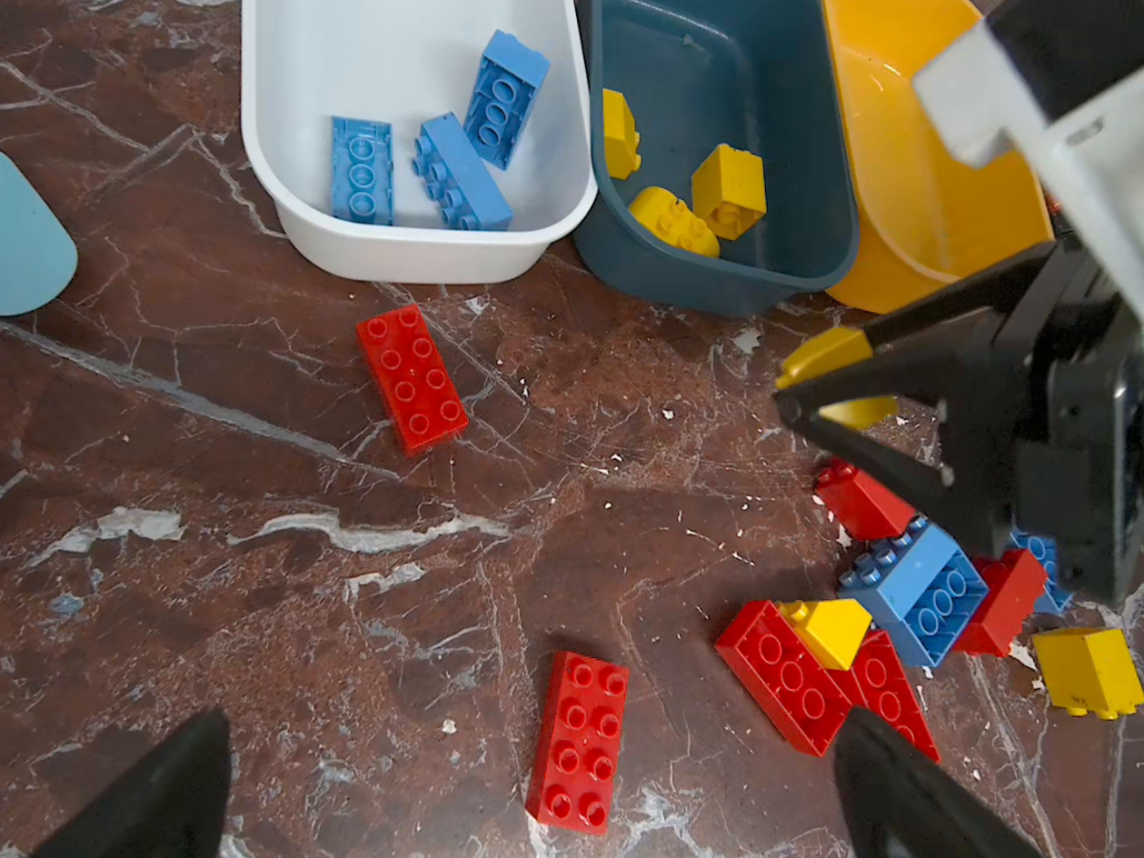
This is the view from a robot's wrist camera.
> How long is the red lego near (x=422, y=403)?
The length of the red lego near (x=422, y=403) is about 65 millimeters.
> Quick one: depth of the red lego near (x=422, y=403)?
Seen from the camera, the red lego near (x=422, y=403) lies at a depth of 290 millimeters.
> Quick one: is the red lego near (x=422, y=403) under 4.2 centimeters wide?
yes
